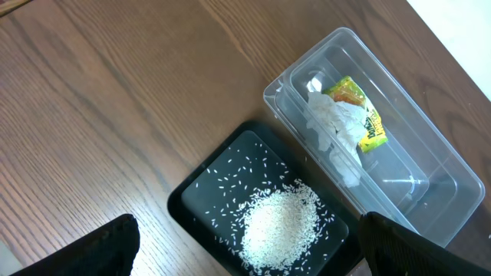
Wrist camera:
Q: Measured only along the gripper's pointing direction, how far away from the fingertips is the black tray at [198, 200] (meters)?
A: 0.237 meters more.
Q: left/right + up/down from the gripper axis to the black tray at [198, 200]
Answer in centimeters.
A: Go 7.6 centimeters left and 18.7 centimeters down.
